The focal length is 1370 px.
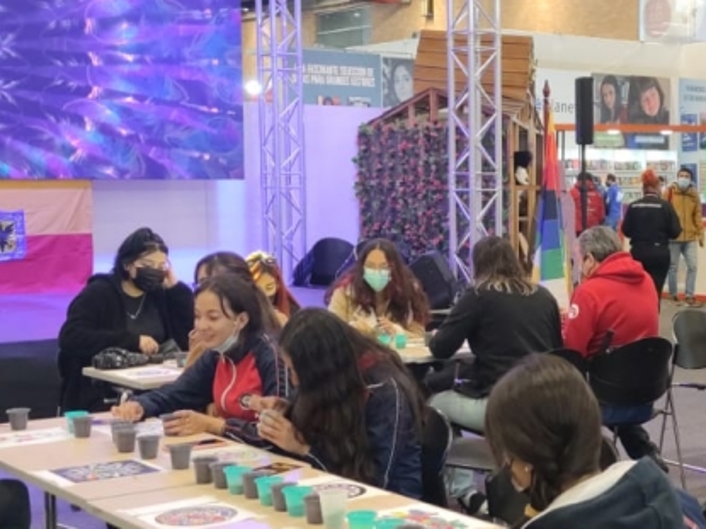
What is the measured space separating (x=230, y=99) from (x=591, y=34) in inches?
279

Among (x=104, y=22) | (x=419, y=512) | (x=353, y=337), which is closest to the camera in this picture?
(x=419, y=512)

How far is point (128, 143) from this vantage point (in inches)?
407

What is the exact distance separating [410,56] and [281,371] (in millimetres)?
12066

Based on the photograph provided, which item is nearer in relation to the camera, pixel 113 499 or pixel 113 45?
pixel 113 499

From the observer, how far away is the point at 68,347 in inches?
218

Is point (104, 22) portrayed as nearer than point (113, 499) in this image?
No

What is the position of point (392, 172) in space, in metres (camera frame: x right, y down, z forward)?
(0.31, -0.72, 10.83)

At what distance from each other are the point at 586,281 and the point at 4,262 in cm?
570

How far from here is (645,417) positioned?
5039 millimetres

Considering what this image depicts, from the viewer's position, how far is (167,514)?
2785mm

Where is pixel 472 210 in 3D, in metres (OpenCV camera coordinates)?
(0.82, -0.37, 9.39)

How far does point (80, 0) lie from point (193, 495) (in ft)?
25.1

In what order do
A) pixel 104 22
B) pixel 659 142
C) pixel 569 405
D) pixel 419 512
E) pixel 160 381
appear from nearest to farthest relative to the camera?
pixel 569 405 → pixel 419 512 → pixel 160 381 → pixel 104 22 → pixel 659 142

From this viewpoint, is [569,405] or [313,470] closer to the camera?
[569,405]

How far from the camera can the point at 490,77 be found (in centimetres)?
1001

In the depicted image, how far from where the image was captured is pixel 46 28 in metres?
9.96

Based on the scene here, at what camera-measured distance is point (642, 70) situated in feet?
53.7

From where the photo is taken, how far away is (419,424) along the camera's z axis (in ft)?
11.2

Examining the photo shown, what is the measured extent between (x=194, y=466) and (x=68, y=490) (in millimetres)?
263

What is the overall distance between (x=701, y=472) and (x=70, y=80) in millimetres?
5877

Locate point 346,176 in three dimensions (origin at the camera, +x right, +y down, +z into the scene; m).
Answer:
(-0.05, -0.73, 11.34)

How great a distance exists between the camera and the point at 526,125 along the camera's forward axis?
10228mm
